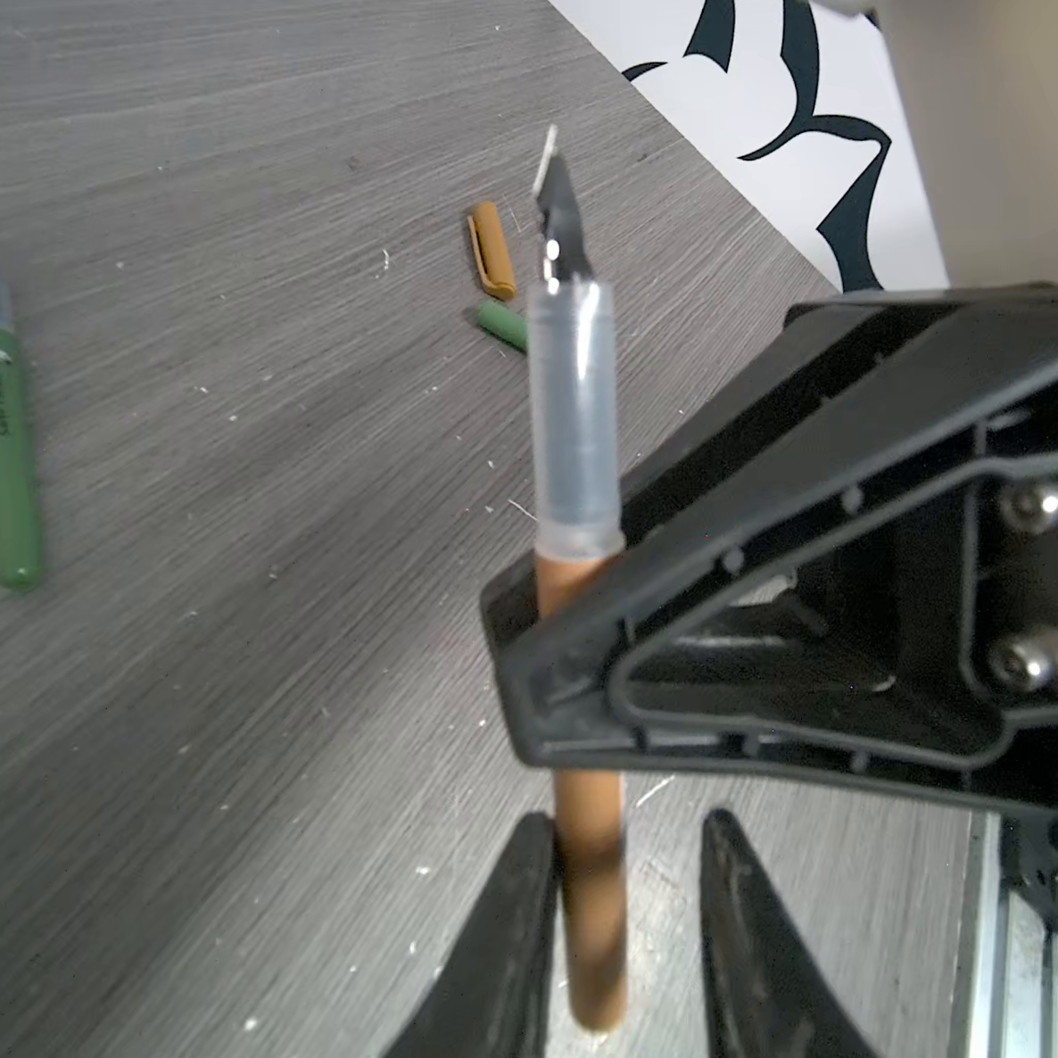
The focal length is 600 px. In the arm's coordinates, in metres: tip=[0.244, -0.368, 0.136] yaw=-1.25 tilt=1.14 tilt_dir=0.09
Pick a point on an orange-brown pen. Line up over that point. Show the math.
Orange-brown pen: pixel (588, 887)
Where the gripper would land: (439, 903)
Offset right in the picture ≈ -0.007 m (as if seen from straight overhead; perspective puts the point's pixel right of the landing spot)
Offset up in the picture ≈ -0.006 m (as if seen from straight overhead; perspective puts the point's pixel above the landing spot)
Picture right, in the arm's axes = (cos(yaw), sin(yaw)) = (cos(-1.25), sin(-1.25)) = (0.315, -0.949)
Picture up, in the arm's axes = (-sin(yaw), cos(yaw)) = (0.949, 0.315)
Move = offset right × picture right + offset up × picture up = -0.007 × (0.315, -0.949) + (-0.006) × (0.949, 0.315) = (-0.008, 0.005) m
Target = tip + move = (0.244, -0.368) + (-0.008, 0.005) = (0.236, -0.363) m
Length of the move = √((-0.008)² + 0.005²) = 0.009 m
Lined up already (within 0.02 m)? 0.009 < 0.02, so yes
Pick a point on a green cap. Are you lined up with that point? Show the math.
Green cap: pixel (505, 328)
Where the gripper would land: (439, 903)
Offset right in the picture ≈ -0.009 m (as if seen from straight overhead; perspective puts the point's pixel right of the landing spot)
Offset up in the picture ≈ 0.229 m
Picture right, in the arm's axes = (cos(yaw), sin(yaw)) = (cos(-1.25), sin(-1.25)) = (0.315, -0.949)
Picture up, in the arm's axes = (-sin(yaw), cos(yaw)) = (0.949, 0.315)
Move = offset right × picture right + offset up × picture up = -0.009 × (0.315, -0.949) + 0.229 × (0.949, 0.315) = (0.214, 0.081) m
Target = tip + move = (0.244, -0.368) + (0.214, 0.081) = (0.458, -0.287) m
Length of the move = √(0.214² + 0.081²) = 0.229 m
Lined up (within 0.02 m)? 0.229 ≥ 0.02, so no
